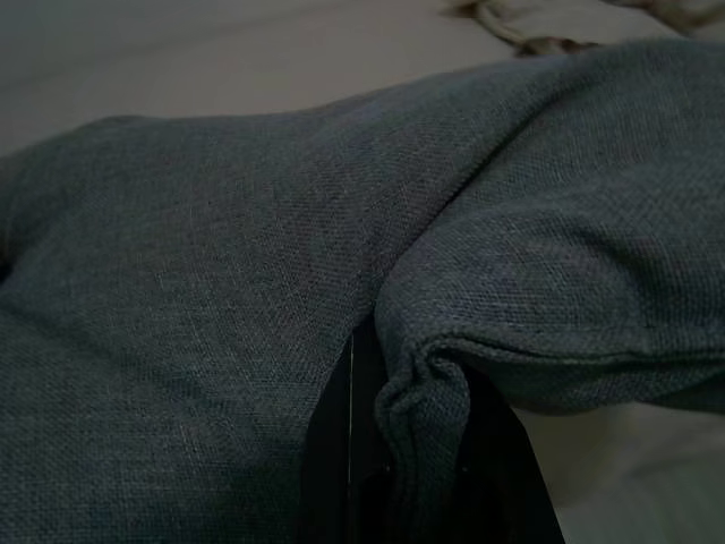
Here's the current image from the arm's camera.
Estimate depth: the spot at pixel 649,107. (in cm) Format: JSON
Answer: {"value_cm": 9.8}
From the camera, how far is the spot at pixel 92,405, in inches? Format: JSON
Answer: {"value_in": 3.8}
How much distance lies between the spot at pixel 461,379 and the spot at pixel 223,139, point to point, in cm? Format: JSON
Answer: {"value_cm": 9.4}
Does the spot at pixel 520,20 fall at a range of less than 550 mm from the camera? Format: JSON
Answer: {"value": false}
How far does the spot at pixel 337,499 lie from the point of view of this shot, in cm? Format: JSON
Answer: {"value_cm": 6.2}
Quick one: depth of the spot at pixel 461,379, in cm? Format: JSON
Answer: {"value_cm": 6.8}
